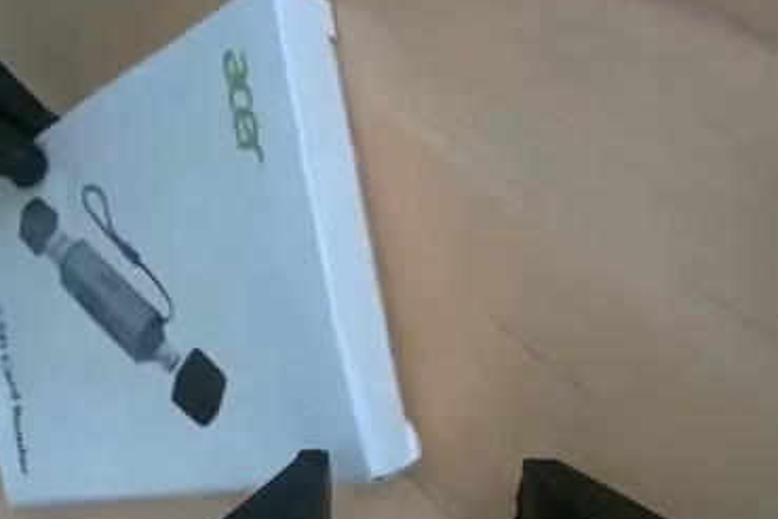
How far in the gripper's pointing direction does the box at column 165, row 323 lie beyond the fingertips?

0.034 metres.

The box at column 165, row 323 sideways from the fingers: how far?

0.051 metres to the left.

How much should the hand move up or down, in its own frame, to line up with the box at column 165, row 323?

0.014 metres up.

